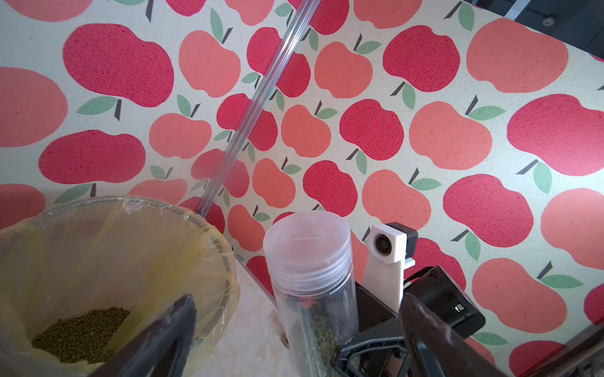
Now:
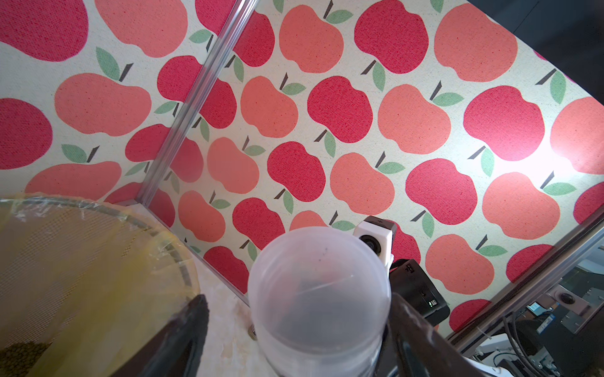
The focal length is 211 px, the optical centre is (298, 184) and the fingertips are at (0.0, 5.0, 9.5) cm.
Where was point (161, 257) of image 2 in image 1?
[210, 248]
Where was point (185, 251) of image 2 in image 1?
[227, 246]
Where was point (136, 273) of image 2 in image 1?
[192, 258]
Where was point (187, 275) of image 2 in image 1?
[227, 263]
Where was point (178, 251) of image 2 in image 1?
[222, 245]
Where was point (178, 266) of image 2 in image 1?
[222, 256]
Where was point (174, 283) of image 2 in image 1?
[218, 268]
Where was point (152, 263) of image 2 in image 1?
[203, 252]
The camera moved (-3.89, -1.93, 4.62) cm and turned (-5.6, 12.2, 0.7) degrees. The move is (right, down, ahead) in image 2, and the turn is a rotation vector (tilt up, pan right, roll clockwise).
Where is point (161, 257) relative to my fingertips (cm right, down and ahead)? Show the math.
In image 1: (210, 248)
Lens distortion: small
Without the rotation = (210, 248) rotated by (5.6, -12.2, -0.7) degrees = (155, 234)
Disparity in y = 234 - 257 = -23 px
Pixels from centre = 234 - 184 = 50 px
Depth = (focal length * move down - pixels from centre * move ahead) / disparity = (211 * (-1.93) - 50 * 4.62) / (-23) = (-407.23 - 231) / (-23) = -638.23 / (-23) = 27.7 cm
Right of the camera ≈ -17.9 cm
Down from the camera ≈ 9.0 cm
From the fingertips = (right, down, depth) - fingertips = (-17.9, 9.0, 27.7) - (0.0, 5.0, 9.5) = (-17.9, 4.0, 18.2) cm
Would closing now pinch that exact spot? no
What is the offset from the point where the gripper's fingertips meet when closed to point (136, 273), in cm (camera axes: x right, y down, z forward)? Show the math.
In image 1: (192, 258)
Lens distortion: small
Without the rotation = (192, 258) rotated by (5.6, -12.2, -0.7) degrees = (134, 246)
Disparity in y = 246 - 273 = -27 px
Pixels from centre = 246 - 184 = 62 px
Depth = (focal length * move down - pixels from centre * move ahead) / disparity = (211 * (-1.93) - 62 * 4.62) / (-27) = (-407.23 - 286.44) / (-27) = -693.67 / (-27) = 25.7 cm
Right of the camera ≈ -19.7 cm
Down from the camera ≈ 10.1 cm
From the fingertips = (right, down, depth) - fingertips = (-19.7, 10.1, 25.7) - (0.0, 5.0, 9.5) = (-19.7, 5.1, 16.2) cm
Would closing now pinch that exact spot? no
